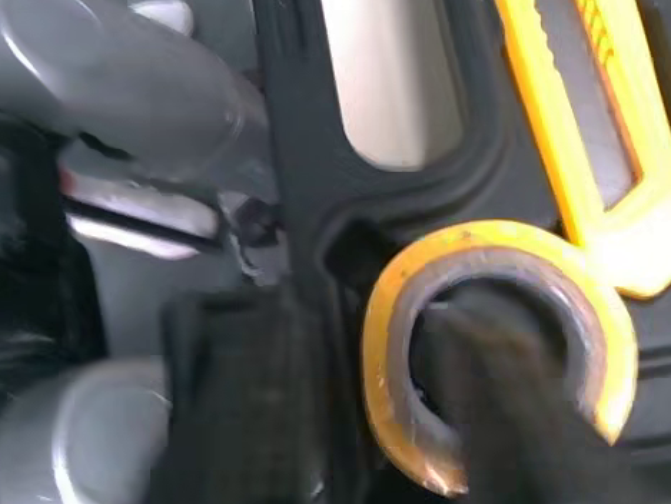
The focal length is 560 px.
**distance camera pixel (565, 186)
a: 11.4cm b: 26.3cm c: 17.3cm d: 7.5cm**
a

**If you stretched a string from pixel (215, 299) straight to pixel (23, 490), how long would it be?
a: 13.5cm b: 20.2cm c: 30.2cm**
b

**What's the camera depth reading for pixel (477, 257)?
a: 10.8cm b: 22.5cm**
a

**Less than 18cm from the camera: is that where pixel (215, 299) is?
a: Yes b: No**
a

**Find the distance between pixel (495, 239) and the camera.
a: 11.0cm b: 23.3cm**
a

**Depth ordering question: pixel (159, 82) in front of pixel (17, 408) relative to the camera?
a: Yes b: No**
b

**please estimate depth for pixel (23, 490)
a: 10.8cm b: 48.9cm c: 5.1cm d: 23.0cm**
d

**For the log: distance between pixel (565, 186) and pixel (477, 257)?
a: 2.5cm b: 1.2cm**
a

